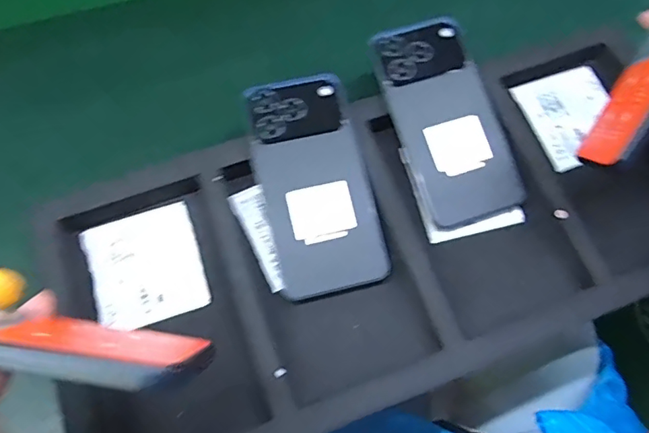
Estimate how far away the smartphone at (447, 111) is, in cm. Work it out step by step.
Edge pixels: (412, 25), (480, 221)
Actual size parallel to the image plane ≈ 16.0 cm
Apparent size = √((480 - 412)² + (221 - 25)²) = 207 px
Focal length ≈ 510 px
Depth = focal length × actual size / apparent size = 510 × 16.0 / 207 = 39.4 cm
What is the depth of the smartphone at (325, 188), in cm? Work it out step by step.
Edge pixels: (289, 80), (339, 292)
Actual size parallel to the image plane ≈ 15.8 cm
Apparent size = √((339 - 289)² + (292 - 80)²) = 218 px
Depth = focal length × actual size / apparent size = 510 × 15.8 / 218 = 37.0 cm
